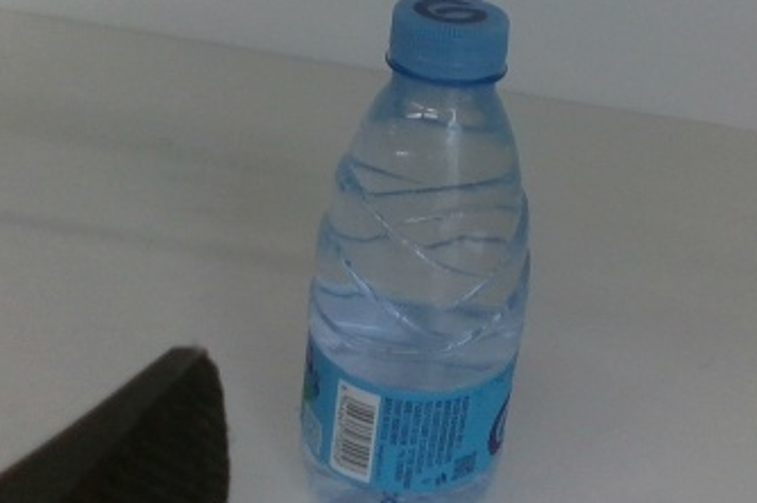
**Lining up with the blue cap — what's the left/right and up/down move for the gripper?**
1.6 cm left and 0.6 cm up

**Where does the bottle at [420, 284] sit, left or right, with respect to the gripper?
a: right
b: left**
b

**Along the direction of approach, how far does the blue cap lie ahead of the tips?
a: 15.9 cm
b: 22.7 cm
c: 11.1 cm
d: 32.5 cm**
a

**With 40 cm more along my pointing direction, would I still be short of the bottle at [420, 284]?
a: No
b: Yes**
a

